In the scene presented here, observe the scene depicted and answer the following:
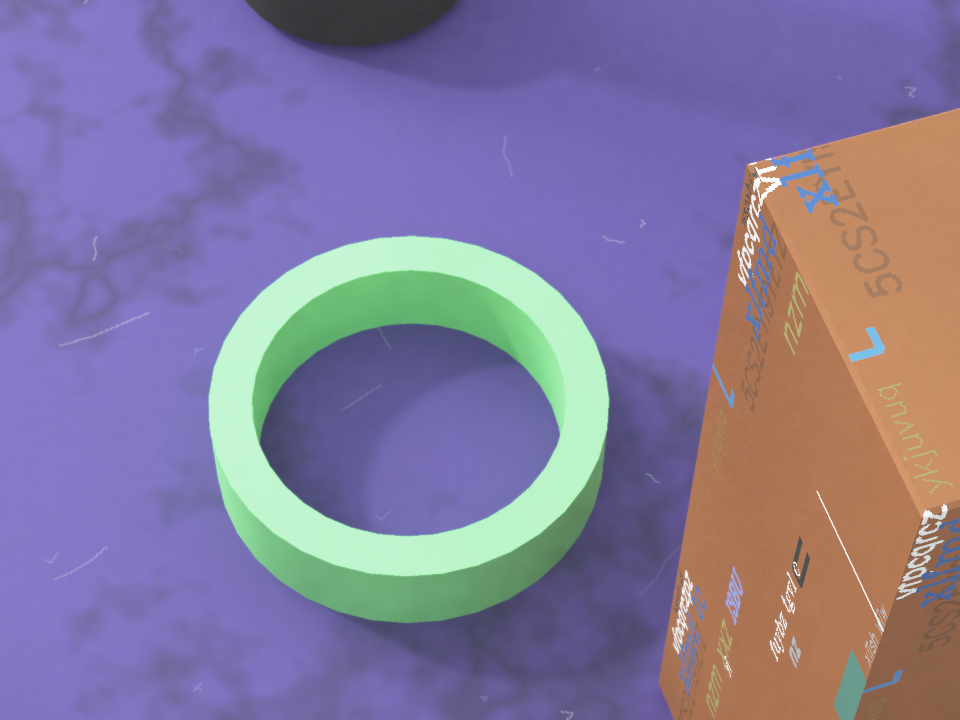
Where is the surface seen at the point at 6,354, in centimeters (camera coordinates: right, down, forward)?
(-12.1, -0.1, 61.3)

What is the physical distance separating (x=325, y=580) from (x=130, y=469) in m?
0.065

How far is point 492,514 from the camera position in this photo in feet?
1.932

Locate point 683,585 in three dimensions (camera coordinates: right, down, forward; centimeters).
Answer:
(4.4, 4.9, 51.5)

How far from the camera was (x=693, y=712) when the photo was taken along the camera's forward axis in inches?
21.16

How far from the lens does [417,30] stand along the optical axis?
668mm

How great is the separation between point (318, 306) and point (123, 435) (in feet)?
0.193

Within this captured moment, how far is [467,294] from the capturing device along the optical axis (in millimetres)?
603

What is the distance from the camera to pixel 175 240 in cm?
63.3

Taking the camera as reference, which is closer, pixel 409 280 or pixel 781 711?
pixel 781 711

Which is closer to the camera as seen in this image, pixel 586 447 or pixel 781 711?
pixel 781 711

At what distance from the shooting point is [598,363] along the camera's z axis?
585 mm

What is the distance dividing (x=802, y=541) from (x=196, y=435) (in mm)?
220

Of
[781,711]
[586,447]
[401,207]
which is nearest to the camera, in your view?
[781,711]

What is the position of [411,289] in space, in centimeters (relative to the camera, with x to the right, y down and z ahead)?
(-1.7, -1.8, 60.7)

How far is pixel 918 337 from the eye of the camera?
37.7 cm

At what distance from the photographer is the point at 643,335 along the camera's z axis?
618mm

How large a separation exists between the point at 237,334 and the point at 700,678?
147 mm

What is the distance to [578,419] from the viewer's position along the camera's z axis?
57.6 centimetres

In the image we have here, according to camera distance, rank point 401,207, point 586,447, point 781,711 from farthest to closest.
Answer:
point 401,207, point 586,447, point 781,711

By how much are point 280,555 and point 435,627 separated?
0.135 feet

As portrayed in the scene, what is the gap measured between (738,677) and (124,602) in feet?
0.532
